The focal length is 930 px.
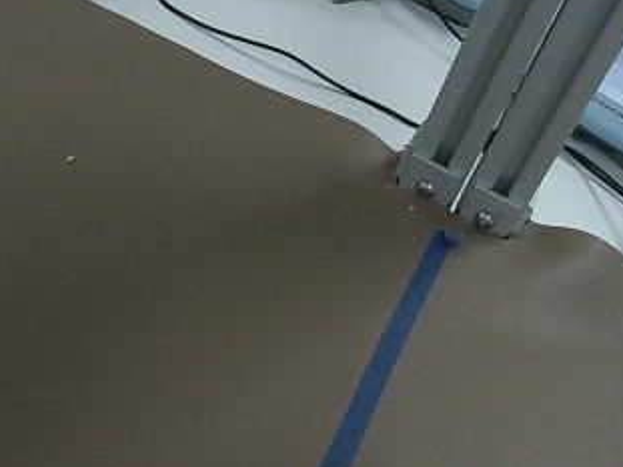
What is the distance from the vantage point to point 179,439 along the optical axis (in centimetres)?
33.6

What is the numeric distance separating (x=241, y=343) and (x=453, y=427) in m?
0.092

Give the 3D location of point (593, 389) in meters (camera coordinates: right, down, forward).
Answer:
(0.126, 0.070, 0.406)

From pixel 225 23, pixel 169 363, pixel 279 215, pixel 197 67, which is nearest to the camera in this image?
pixel 169 363

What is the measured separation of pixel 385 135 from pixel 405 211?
0.239 metres

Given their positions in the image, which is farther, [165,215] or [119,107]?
[119,107]

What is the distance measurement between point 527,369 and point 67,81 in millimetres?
253

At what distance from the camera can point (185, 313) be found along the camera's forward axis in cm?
37.6

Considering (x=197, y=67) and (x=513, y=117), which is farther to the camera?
(x=197, y=67)

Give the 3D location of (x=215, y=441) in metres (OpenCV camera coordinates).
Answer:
(-0.034, 0.075, 0.339)

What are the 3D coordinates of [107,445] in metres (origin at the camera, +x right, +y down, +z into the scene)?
(-0.069, 0.073, 0.327)

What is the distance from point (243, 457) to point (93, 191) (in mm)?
139

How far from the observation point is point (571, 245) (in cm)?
46.3

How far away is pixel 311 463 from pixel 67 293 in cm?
11.4

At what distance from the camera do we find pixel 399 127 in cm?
69.4

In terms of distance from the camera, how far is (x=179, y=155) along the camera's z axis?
0.440 metres

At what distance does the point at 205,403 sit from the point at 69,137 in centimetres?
14.8

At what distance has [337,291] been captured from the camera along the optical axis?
0.406 m

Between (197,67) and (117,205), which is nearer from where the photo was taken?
(117,205)

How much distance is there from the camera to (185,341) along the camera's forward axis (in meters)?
0.366

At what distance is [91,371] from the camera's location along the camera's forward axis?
345mm

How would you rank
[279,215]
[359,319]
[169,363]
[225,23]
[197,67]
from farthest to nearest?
[225,23] > [197,67] > [279,215] > [359,319] > [169,363]

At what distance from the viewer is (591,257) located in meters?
0.462
